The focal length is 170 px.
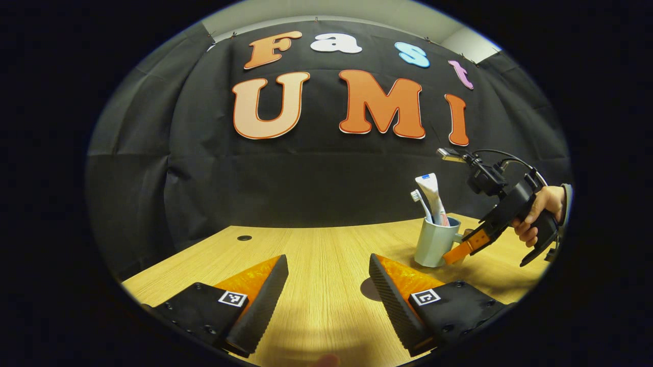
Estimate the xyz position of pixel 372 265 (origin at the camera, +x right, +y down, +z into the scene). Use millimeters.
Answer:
(41, 77, 127)

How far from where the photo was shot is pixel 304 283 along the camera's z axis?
26.9cm

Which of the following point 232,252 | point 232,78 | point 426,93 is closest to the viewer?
point 232,252

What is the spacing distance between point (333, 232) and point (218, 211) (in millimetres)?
462

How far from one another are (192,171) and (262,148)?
0.293m

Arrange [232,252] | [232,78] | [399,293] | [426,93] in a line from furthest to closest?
[426,93], [232,78], [232,252], [399,293]

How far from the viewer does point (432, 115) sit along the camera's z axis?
541mm

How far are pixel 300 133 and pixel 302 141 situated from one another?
3.3cm

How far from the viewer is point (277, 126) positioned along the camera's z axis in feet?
1.648

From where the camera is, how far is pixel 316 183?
0.561 metres

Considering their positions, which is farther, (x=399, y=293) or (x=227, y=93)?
(x=227, y=93)

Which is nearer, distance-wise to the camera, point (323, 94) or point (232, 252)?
point (232, 252)

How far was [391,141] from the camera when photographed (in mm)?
551

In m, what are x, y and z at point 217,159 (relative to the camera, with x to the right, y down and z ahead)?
(-0.408, -0.128, 0.506)

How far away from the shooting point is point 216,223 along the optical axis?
21.57 inches

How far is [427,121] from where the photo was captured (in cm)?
54.4

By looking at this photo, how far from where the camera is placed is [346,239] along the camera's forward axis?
1.626 feet

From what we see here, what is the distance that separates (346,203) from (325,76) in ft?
1.805

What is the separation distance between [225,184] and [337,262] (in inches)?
19.42

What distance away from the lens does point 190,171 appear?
0.443 meters

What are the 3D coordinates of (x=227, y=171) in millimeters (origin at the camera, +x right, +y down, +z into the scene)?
(-365, -77, 520)

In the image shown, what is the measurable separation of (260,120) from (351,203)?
1.547 feet
